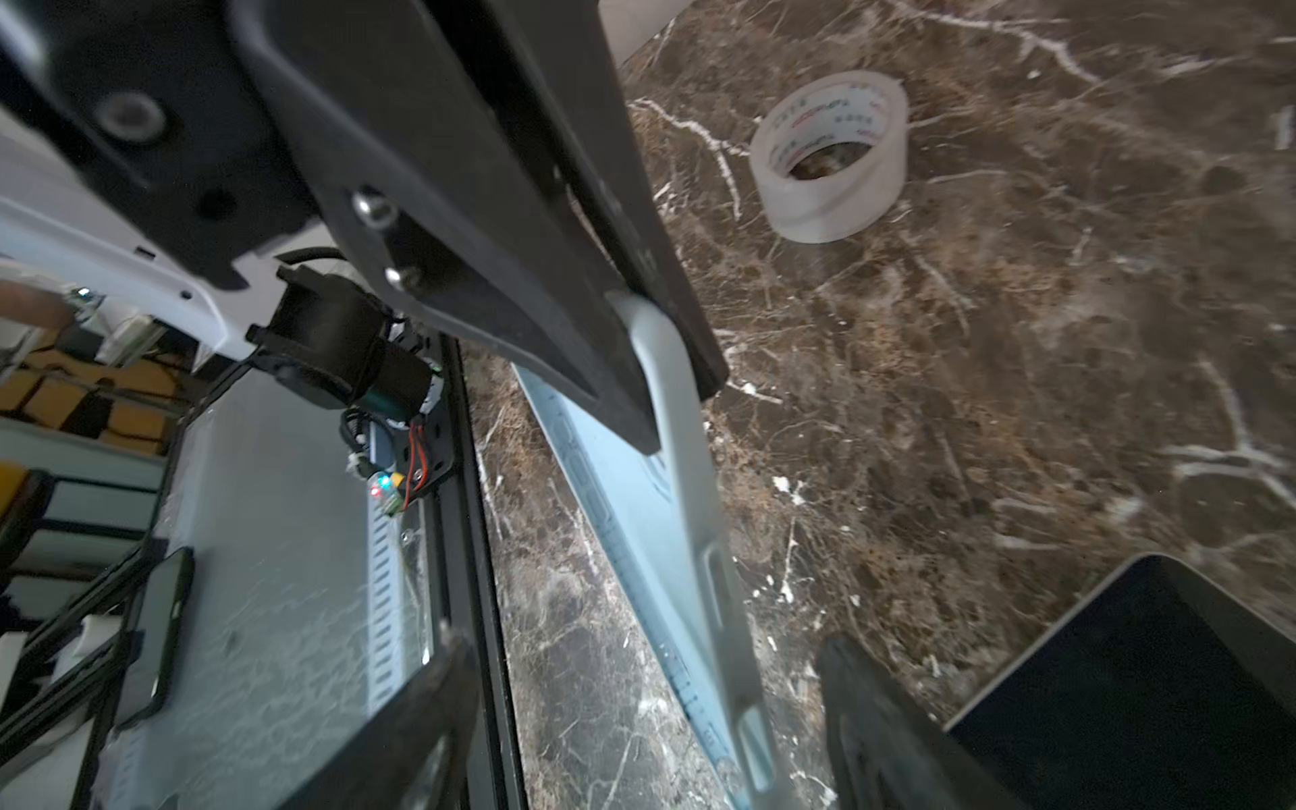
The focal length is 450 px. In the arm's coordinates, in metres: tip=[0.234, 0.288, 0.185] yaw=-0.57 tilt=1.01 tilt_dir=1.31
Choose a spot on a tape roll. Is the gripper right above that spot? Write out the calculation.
Tape roll: pixel (831, 154)
Where the gripper would land: (794, 658)
Gap right in the image ≈ 0.073 m
Gap up in the image ≈ 0.316 m
Image right, in the arm's axes = (cos(yaw), sin(yaw)) = (cos(-0.57), sin(-0.57)) = (0.842, -0.540)
Image up, in the arm's axes = (-sin(yaw), cos(yaw)) = (0.540, 0.842)
Move = gap right * image right + gap up * image up = 0.073 * (0.842, -0.540) + 0.316 * (0.540, 0.842) = (0.232, 0.227) m
Target = tip + move = (0.234, 0.288) + (0.232, 0.227) = (0.466, 0.515) m
Length of the move = sqrt(0.232^2 + 0.227^2) = 0.325 m
Lined up (within 0.02 m)? 0.325 >= 0.02, so no
